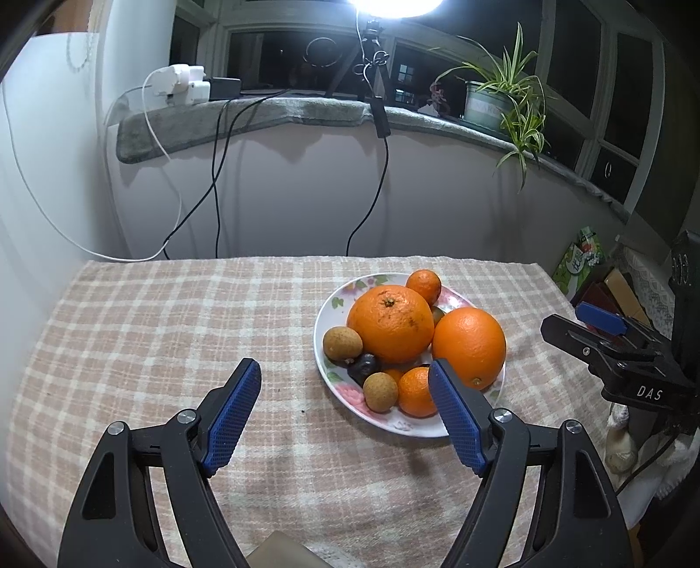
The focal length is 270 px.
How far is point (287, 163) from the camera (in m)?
0.39
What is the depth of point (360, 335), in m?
0.21
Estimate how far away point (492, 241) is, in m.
0.58
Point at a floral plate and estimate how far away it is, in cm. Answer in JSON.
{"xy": [334, 310], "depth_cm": 24.2}
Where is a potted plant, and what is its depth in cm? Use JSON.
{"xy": [502, 95], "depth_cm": 36.5}
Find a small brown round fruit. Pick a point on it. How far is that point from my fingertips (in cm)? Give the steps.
Where the fingertips would meet: at (344, 360), depth ≈ 13.1 cm
Small brown round fruit: at (341, 342), depth ≈ 19.4 cm
Forward = object depth - fingertip depth = 19.4 - 13.1 = 6.3 cm
Right of the fingertips ≈ -0.2 cm
Down from the fingertips ≈ 0.3 cm
Straight-line distance = √(forward² + right² + down²) = √(6.3² + (-0.2)² + 0.3²) = 6.3 cm
